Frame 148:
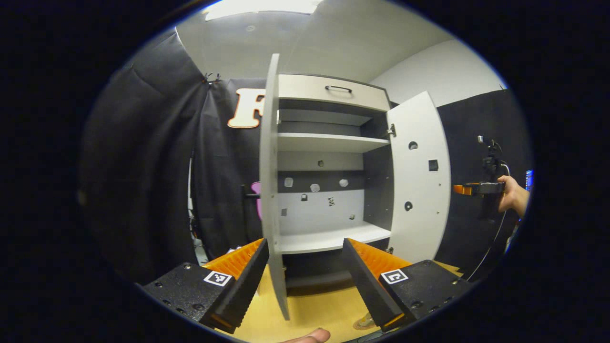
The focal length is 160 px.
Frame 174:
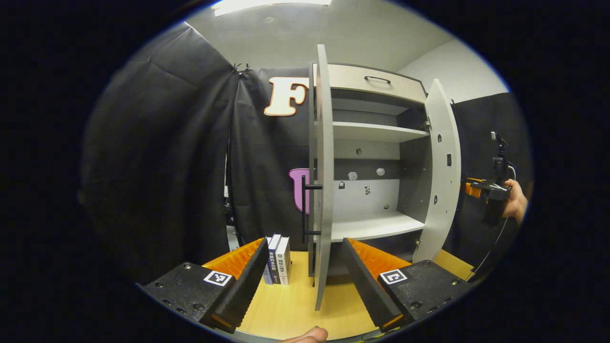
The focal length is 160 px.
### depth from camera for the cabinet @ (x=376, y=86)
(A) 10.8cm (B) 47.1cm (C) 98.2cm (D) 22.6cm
B

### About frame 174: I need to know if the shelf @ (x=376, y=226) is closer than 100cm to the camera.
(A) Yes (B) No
A

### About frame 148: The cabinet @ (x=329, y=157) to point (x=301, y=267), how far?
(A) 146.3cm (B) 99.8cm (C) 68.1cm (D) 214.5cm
C

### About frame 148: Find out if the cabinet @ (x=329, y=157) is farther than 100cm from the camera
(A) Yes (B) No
B

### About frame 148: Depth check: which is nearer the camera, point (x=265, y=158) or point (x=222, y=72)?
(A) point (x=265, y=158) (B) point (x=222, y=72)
A

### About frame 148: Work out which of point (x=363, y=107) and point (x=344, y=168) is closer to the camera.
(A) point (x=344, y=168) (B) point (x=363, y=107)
B

